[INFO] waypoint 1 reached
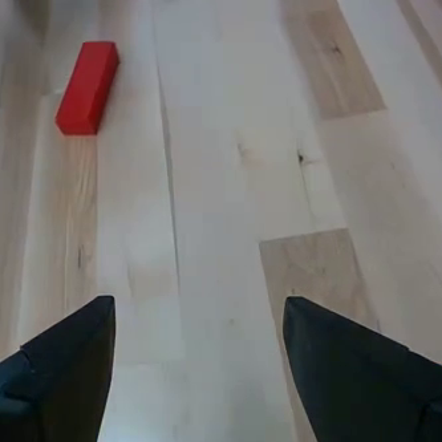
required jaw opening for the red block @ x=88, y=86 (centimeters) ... 2.7
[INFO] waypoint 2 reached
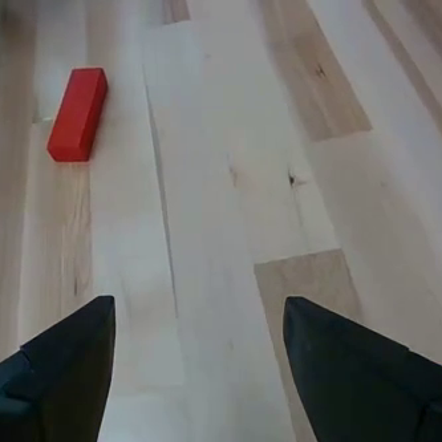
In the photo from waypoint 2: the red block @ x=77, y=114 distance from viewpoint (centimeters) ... 28.7
